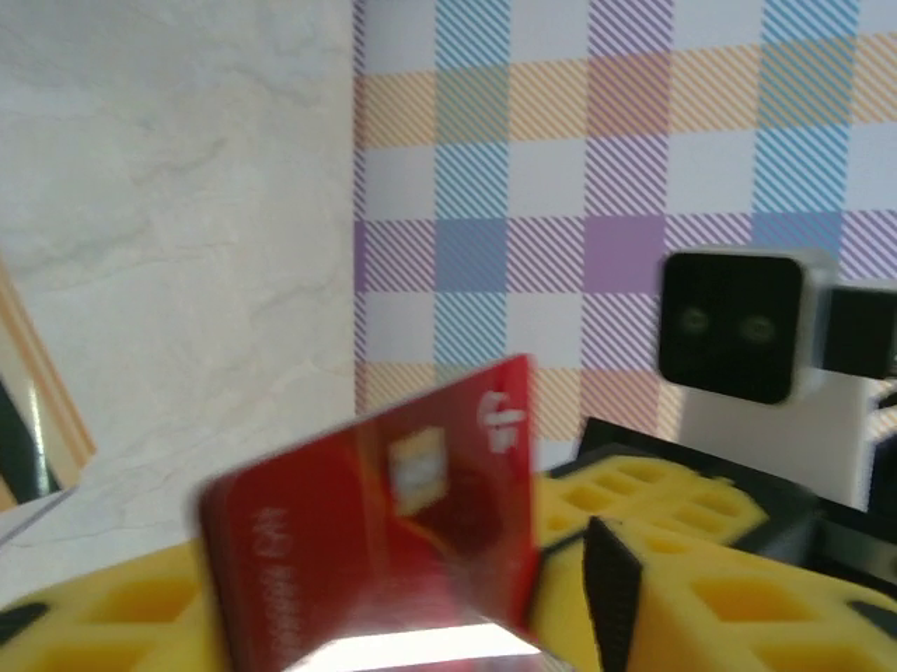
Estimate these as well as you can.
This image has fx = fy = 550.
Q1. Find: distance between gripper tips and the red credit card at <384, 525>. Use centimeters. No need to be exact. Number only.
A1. 3

